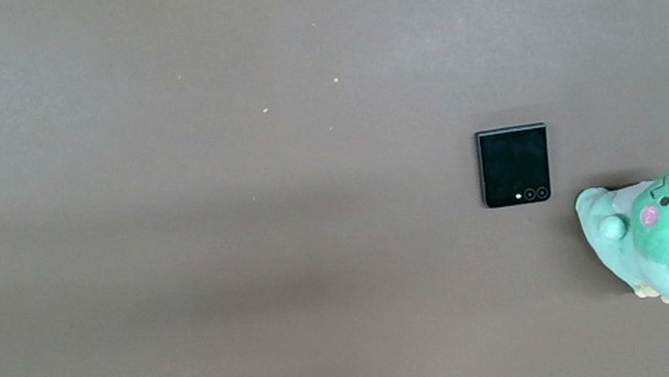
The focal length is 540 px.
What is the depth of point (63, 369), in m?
0.658
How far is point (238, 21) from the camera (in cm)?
56.1
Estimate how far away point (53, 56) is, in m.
0.575
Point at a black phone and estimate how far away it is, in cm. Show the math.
Location: (512, 153)
Edges: (510, 127), (518, 203)
Size in pixels = √((518 - 510)² + (203 - 127)²) = 76 px
True size ≈ 8.3 cm
Depth = focal length · true size / size in pixels = 540 · 8.3 / 76 = 59.0 cm
